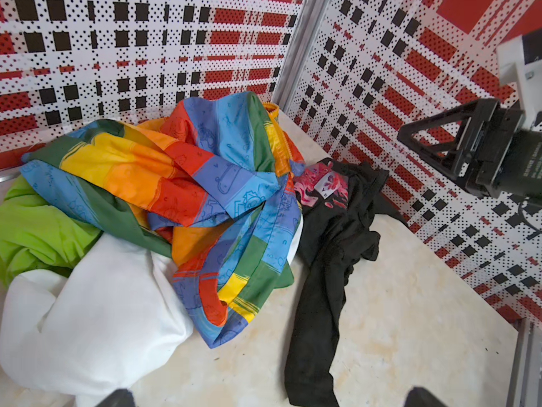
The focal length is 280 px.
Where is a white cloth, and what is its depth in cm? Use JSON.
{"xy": [92, 329], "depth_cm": 26.5}
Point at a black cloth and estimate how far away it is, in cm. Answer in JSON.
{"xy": [337, 241], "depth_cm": 45.2}
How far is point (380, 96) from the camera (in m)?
0.597
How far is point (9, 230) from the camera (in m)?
0.261
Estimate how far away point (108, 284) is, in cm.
28.1
